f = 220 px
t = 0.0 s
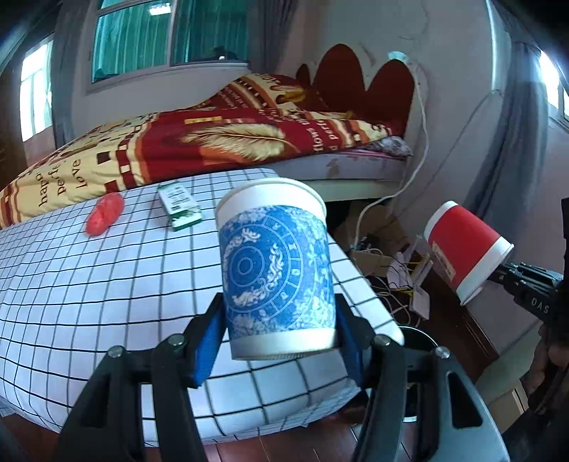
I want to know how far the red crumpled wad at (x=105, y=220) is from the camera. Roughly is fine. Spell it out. Thirty-two centimetres
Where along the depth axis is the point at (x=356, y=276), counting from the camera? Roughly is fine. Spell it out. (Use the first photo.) Twenty-eight centimetres
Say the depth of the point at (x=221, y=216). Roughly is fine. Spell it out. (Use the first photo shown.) Eleven centimetres
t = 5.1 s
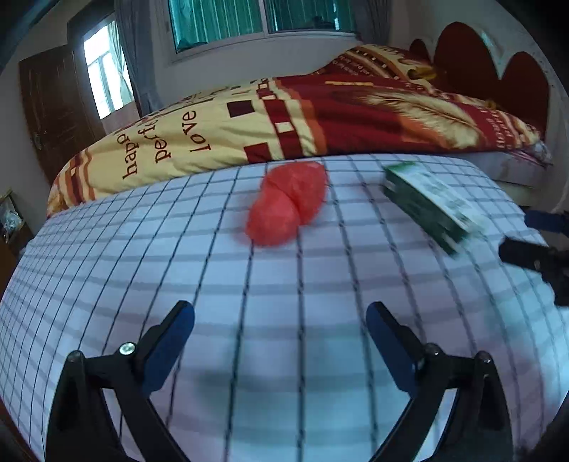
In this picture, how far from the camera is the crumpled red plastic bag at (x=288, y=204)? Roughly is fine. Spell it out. Nineteen centimetres
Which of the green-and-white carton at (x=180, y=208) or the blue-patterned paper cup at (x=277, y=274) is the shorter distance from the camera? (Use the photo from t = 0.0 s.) The blue-patterned paper cup
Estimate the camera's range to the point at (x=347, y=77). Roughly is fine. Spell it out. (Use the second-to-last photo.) One hundred two centimetres
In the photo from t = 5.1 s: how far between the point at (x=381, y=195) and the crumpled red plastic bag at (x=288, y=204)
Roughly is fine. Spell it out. Thirteen centimetres
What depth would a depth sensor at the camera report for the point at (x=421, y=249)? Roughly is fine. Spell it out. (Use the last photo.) Eighteen centimetres
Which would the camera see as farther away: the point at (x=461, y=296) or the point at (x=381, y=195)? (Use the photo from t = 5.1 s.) The point at (x=381, y=195)
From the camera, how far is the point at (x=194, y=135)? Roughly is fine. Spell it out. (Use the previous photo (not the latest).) Fifty-five centimetres
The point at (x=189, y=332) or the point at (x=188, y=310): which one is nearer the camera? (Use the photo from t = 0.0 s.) The point at (x=189, y=332)
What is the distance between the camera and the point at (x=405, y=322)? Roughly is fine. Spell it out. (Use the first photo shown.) Seventy centimetres
